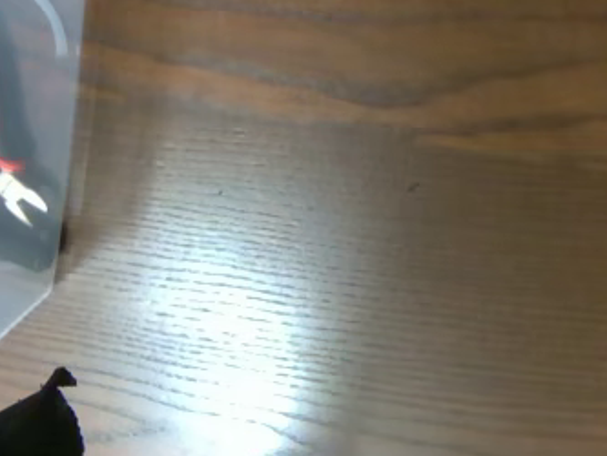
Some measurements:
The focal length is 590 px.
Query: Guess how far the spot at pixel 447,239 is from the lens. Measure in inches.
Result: 11 inches
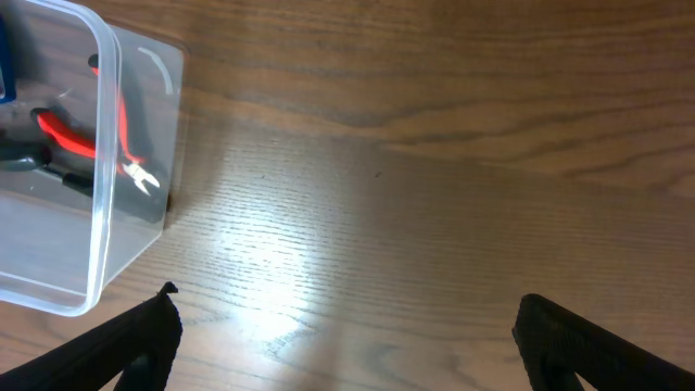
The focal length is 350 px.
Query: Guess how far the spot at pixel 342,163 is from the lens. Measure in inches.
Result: 11 inches
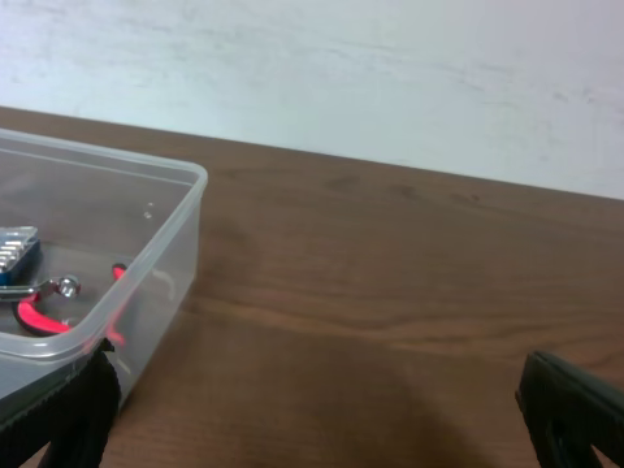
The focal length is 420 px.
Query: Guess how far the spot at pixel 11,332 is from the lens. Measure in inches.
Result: 11 inches
